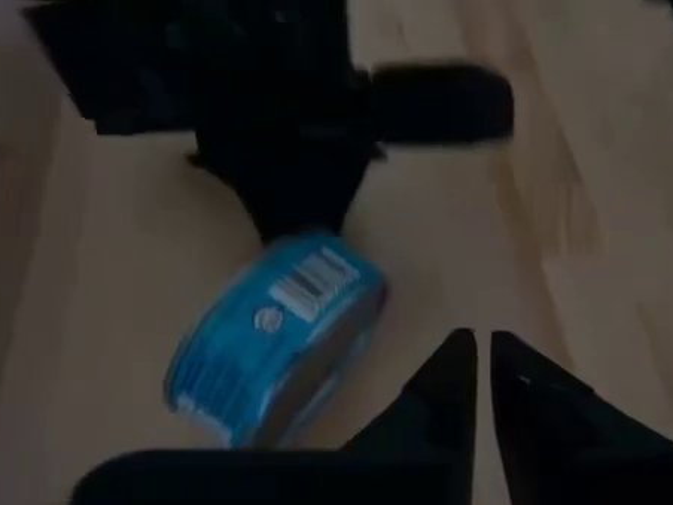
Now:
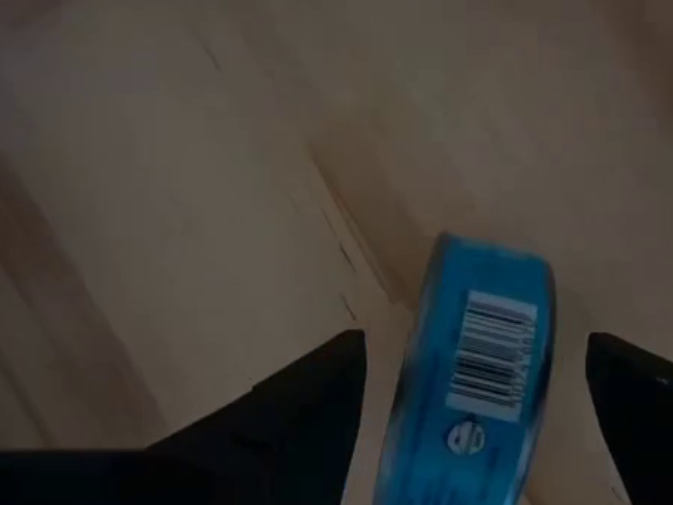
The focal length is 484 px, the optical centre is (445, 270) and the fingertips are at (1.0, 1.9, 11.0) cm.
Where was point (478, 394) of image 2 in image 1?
[294, 294]
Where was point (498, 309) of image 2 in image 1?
[334, 260]
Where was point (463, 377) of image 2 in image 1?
[290, 281]
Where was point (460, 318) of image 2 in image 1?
[307, 255]
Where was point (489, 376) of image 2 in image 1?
[307, 287]
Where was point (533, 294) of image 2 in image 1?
[358, 265]
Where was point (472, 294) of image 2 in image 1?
[324, 248]
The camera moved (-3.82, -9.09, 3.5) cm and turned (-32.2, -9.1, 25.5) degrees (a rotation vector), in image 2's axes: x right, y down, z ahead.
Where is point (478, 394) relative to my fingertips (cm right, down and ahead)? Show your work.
Same point in image 1: (294, 294)
Lens distortion: small
Corrected for the turn = (294, 294) rotated by (32.2, 9.1, -25.5) degrees = (326, 67)
Parallax in y = 67 - 394 = -327 px
Pixels from centre = 67 - 270 = -203 px
Depth = (focal length * move down - pixels from centre * move ahead) / parallax = (484 * (-9.09) - (-203) * 3.5) / (-327) = (-4399.56 - (-710.5)) / (-327) = -3689.06 / (-327) = 11.3 cm
Right of the camera = (x - centre x) * depth / focal length = (478 - 445) * 11.3 / 484 = 0.8 cm
Down from the camera = (y - centre y) * depth / focal length = (394 - 270) * 11.3 / 484 = 2.9 cm
From the fingertips = (right, down, depth) - fingertips = (0.8, 2.9, 11.3) - (1.0, 1.9, 11.0) = (-0.2, 1.0, 0.3) cm
Between the fingers? maybe
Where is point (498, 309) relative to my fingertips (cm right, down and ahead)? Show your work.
Same point in image 1: (334, 260)
Lens distortion: small
Corrected for the turn = (334, 260) rotated by (32.2, 9.1, -25.5) degrees = (342, 9)
Parallax in y = 9 - 309 = -300 px
Pixels from centre = 9 - 270 = -261 px
Depth = (focal length * move down - pixels from centre * move ahead) / parallax = (484 * (-9.09) - (-261) * 3.5) / (-300) = (-4399.56 - (-913.5)) / (-300) = -3486.06 / (-300) = 11.6 cm
Right of the camera = (x - centre x) * depth / focal length = (498 - 445) * 11.6 / 484 = 1.3 cm
Down from the camera = (y - centre y) * depth / focal length = (309 - 270) * 11.6 / 484 = 0.9 cm
From the fingertips = (right, down, depth) - fingertips = (1.3, 0.9, 11.6) - (1.0, 1.9, 11.0) = (0.3, -1.0, 0.6) cm
Between the fingers? maybe
